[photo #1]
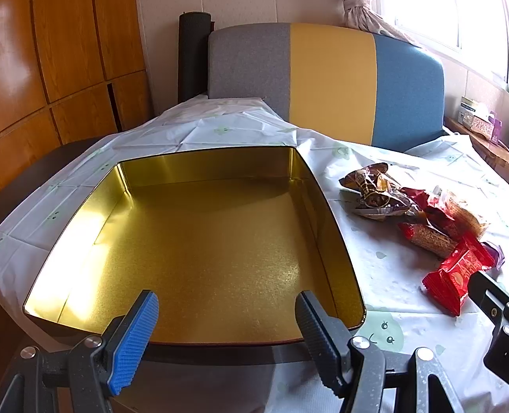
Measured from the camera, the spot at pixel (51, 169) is 501 mm away.
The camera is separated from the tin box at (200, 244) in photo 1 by 258 mm.
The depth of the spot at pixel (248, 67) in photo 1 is 946 mm.
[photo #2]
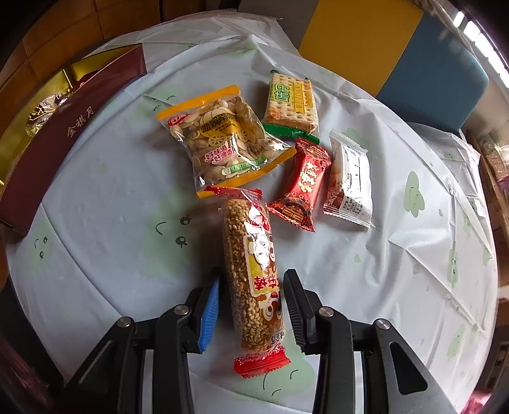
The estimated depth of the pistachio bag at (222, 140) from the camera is 132 mm.
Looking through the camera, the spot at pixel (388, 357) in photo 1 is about 67 mm away.
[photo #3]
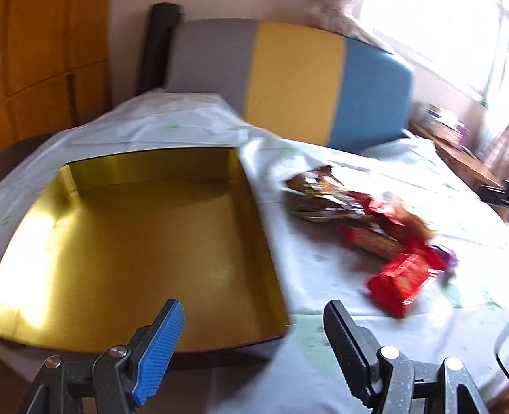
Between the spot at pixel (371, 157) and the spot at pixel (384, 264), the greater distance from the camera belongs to the spot at pixel (371, 157).
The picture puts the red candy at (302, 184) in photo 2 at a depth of 135 mm.
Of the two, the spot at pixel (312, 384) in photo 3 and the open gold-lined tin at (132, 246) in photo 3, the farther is the open gold-lined tin at (132, 246) in photo 3.
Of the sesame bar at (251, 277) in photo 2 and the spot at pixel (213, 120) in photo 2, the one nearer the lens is the sesame bar at (251, 277) in photo 2.
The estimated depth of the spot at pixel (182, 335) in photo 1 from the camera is 173 mm.
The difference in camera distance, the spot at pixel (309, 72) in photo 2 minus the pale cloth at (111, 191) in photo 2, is 96 mm.
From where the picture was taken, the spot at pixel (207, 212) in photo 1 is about 304 mm away.
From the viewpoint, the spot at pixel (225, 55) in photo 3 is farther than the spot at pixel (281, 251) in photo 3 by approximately 631 mm.
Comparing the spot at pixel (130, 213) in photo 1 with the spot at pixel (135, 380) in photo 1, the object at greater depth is the spot at pixel (130, 213) in photo 1.
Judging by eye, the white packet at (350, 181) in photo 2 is 147 mm from the camera.
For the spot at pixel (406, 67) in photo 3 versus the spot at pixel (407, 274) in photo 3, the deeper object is the spot at pixel (406, 67) in photo 3.
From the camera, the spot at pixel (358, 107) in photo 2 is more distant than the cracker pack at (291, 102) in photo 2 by 56 mm.
